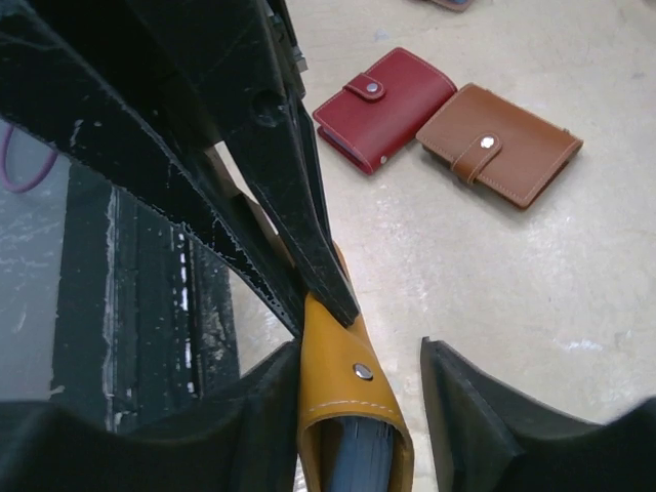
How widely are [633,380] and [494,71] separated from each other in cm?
27.5

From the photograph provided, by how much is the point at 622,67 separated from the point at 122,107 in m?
0.41

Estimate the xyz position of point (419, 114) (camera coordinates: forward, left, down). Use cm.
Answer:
(36.2, -7.6, -10.8)

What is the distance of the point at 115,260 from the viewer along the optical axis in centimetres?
39.1

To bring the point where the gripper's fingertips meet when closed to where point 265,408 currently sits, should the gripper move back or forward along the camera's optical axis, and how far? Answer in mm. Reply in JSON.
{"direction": "back", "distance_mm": 52}

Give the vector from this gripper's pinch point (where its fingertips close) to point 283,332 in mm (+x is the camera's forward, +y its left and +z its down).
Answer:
(189, 44, 27)

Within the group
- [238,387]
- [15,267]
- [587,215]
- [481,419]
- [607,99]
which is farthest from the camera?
[15,267]

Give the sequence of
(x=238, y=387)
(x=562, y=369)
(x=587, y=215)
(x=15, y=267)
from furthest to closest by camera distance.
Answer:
1. (x=15, y=267)
2. (x=587, y=215)
3. (x=562, y=369)
4. (x=238, y=387)

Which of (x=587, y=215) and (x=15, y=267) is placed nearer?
(x=587, y=215)

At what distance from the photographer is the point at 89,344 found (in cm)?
36.1

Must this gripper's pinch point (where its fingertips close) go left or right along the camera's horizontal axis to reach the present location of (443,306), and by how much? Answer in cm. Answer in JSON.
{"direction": "right", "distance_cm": 7.0}

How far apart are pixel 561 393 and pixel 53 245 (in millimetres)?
425

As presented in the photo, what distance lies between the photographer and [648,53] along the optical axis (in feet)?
1.16

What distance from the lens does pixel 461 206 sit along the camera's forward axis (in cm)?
33.8

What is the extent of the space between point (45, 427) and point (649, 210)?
1.205ft

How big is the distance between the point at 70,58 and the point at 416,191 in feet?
0.96

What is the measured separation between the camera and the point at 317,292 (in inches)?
5.53

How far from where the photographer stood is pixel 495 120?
0.34 meters

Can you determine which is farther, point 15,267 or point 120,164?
point 15,267

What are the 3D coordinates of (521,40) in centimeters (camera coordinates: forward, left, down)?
(39.1, -17.7, -18.8)

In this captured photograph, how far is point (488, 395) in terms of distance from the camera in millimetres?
87

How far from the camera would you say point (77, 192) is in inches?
17.06

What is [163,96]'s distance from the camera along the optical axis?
0.339 feet

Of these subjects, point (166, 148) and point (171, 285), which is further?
point (171, 285)

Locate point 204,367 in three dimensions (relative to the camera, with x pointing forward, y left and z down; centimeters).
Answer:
(33.8, 9.0, 9.0)

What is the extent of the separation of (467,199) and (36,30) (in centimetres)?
30.5

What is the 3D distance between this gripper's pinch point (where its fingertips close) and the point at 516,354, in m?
0.18
